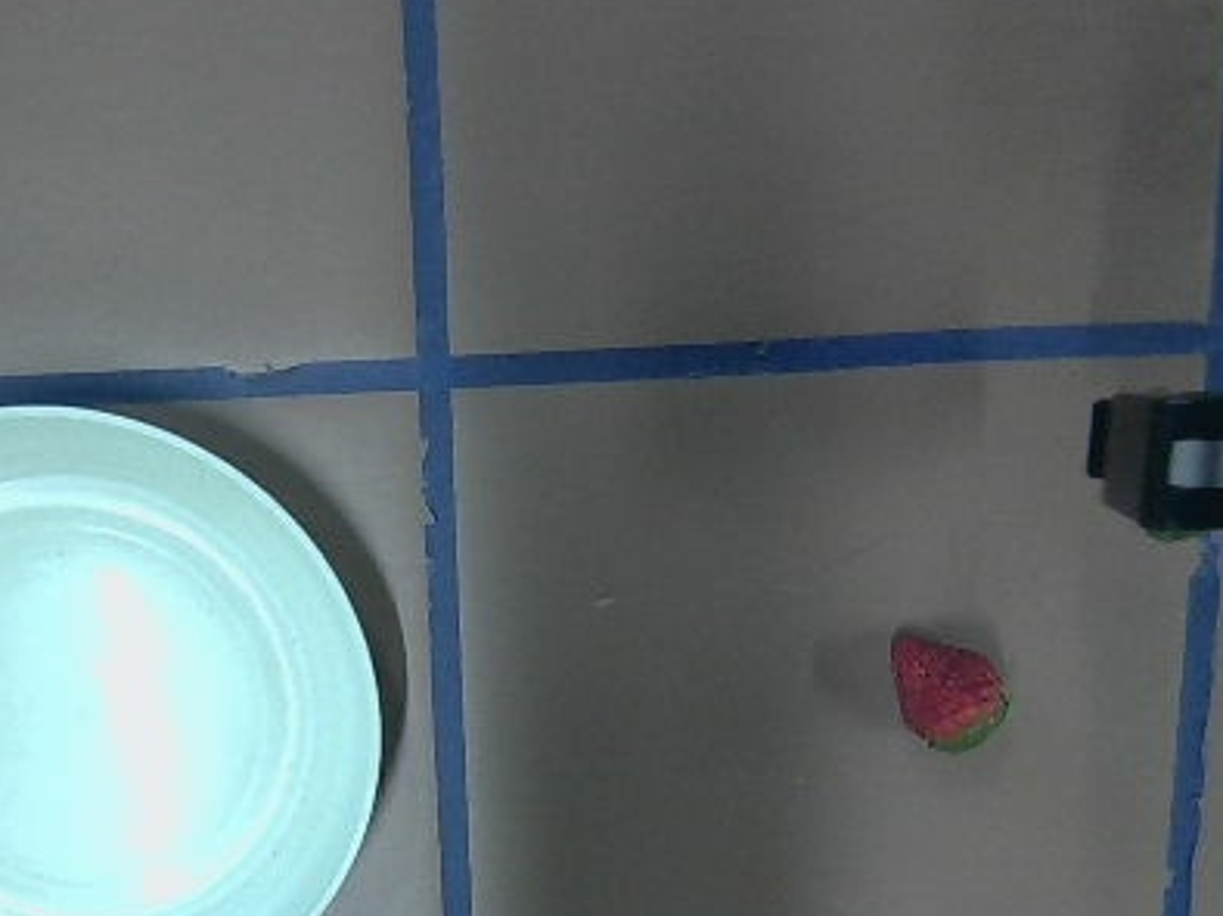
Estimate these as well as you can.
Input: In this picture, how far from the camera is the strawberry? Round it.
Output: 44 centimeters
Input: Determine the physical width of the strawberry. Round it.
Output: 3 centimeters
Input: Taking depth into account, what's the distance between the strawberry located at (948, 690) and the plate located at (57, 690)? Round it.
Output: 27 centimeters
Input: Guess how far the plate located at (57, 690) is from the lens. Round it.
Output: 46 centimeters
